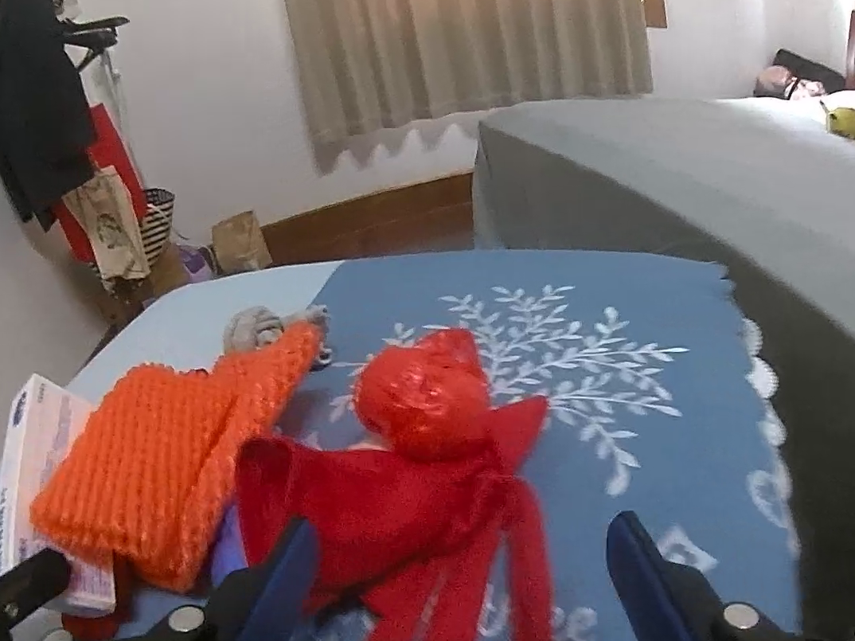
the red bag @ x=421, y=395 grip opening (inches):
2
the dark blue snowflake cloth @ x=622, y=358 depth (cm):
27
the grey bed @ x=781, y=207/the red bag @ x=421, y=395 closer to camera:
red bag
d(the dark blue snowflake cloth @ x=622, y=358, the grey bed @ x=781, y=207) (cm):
51
